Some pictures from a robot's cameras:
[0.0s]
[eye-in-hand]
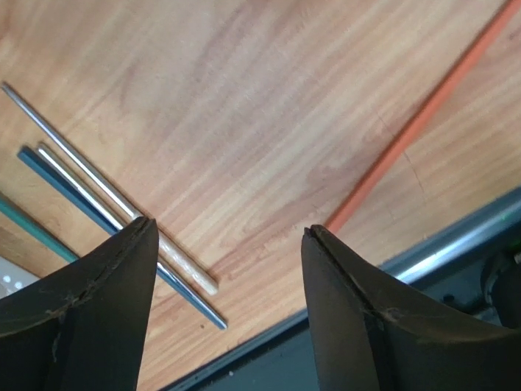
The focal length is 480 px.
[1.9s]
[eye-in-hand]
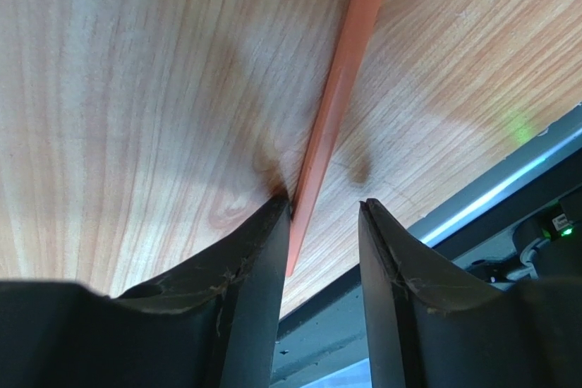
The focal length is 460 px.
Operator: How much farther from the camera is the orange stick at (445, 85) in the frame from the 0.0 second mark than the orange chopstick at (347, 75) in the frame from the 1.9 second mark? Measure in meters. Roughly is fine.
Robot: 0.12
